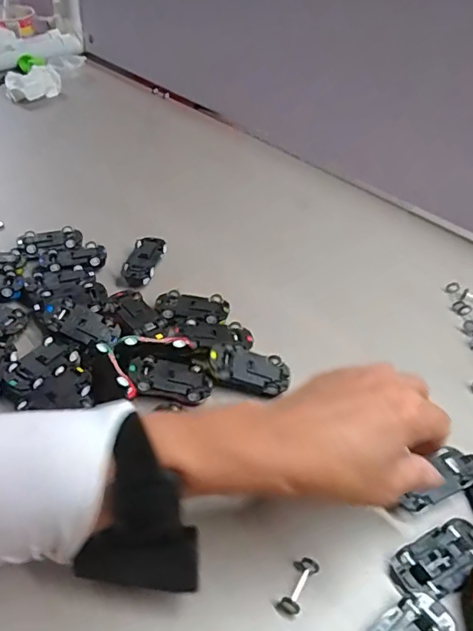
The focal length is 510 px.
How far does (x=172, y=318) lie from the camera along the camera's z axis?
435 millimetres

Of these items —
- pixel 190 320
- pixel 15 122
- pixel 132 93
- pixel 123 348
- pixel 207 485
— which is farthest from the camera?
pixel 132 93

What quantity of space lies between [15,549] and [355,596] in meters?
0.197

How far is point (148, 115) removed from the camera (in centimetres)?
74.0

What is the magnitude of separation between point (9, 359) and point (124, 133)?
0.435 metres

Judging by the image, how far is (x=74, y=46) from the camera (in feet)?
2.820

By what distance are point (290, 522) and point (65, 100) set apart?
0.695 m

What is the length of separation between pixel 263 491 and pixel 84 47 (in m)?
0.884

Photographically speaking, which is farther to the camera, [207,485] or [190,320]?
[190,320]

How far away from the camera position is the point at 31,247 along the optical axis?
470 mm

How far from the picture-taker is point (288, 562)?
0.321 m

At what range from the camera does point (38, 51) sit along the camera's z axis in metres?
0.838

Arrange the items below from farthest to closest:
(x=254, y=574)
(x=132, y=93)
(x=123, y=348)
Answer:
(x=132, y=93)
(x=123, y=348)
(x=254, y=574)

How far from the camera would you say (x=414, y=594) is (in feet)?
1.037

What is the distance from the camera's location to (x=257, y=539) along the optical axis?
12.83 inches

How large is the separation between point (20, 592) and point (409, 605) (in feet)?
0.721

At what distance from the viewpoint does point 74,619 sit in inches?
10.92

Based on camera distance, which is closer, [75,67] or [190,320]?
[190,320]

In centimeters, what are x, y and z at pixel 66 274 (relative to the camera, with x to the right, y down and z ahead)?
(-15.8, -3.8, 45.2)

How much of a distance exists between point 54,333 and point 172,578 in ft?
0.689

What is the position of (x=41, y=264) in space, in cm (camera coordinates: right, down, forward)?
(-18.8, -4.9, 46.4)

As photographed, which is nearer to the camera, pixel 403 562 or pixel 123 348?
pixel 403 562

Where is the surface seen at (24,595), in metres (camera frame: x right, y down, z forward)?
(-0.120, 0.157, 0.274)
